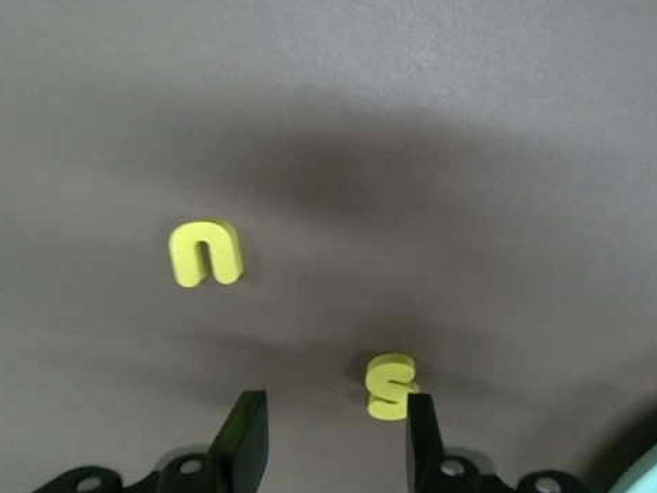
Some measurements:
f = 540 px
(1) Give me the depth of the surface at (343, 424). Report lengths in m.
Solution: About 0.220 m from the camera.
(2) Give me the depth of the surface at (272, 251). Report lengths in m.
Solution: About 0.204 m from the camera.
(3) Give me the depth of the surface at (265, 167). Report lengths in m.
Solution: About 0.196 m from the camera.
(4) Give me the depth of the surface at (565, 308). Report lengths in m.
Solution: About 0.197 m from the camera.
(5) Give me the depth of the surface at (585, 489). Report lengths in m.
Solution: About 0.105 m from the camera.
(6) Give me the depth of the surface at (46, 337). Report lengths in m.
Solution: About 0.223 m from the camera.
